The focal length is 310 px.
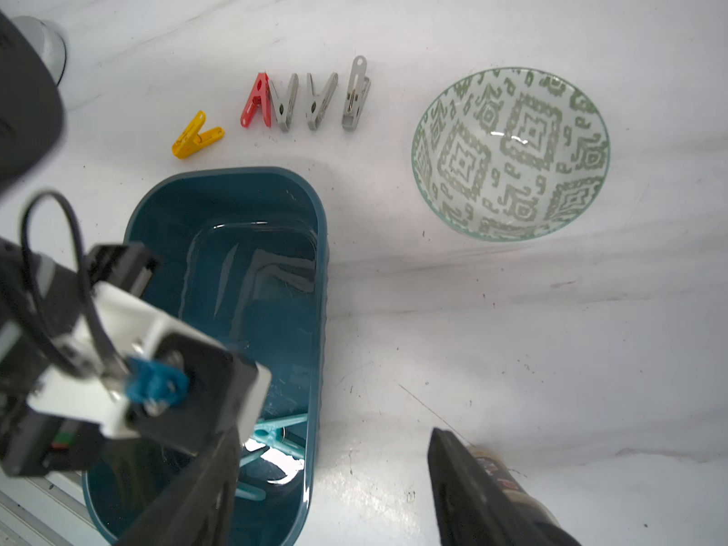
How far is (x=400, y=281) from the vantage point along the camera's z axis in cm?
25.8

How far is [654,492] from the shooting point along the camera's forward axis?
0.697ft

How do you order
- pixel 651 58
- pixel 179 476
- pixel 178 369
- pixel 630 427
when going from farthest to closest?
pixel 651 58
pixel 630 427
pixel 178 369
pixel 179 476

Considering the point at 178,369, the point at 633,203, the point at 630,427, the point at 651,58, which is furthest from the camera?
the point at 651,58

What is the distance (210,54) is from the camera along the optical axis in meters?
0.338

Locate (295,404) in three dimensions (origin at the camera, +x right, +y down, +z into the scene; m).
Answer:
(-0.057, 0.100, 0.244)

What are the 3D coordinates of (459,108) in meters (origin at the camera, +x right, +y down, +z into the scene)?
(0.070, -0.115, 0.236)

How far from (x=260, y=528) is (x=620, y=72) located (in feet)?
1.411

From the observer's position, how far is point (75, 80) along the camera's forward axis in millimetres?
359

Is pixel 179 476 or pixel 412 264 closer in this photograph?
pixel 179 476

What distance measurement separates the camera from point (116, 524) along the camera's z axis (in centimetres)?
18.6

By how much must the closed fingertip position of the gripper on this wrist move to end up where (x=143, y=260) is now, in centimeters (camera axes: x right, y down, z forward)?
(-9.7, -5.6, 4.2)

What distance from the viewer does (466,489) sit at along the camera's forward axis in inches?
2.94

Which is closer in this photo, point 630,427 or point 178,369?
point 178,369

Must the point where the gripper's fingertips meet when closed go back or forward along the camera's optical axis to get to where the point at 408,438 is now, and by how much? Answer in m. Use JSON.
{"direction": "forward", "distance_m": 0.138}

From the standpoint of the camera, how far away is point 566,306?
24.0 cm

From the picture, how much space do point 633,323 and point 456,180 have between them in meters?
0.155

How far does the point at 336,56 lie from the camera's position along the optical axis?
31.4 centimetres

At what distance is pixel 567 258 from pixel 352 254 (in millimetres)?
165

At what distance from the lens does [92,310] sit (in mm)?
110

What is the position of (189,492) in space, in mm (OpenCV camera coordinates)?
(-38, 44, 63)

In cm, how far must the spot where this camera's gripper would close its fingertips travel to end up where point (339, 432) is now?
15.9

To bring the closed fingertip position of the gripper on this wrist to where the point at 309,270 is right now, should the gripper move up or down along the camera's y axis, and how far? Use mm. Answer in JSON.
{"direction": "up", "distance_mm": 52}

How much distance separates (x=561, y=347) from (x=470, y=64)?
240mm

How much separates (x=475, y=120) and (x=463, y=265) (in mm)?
106

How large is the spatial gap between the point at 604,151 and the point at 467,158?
0.087 meters

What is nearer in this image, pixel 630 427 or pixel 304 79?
pixel 630 427
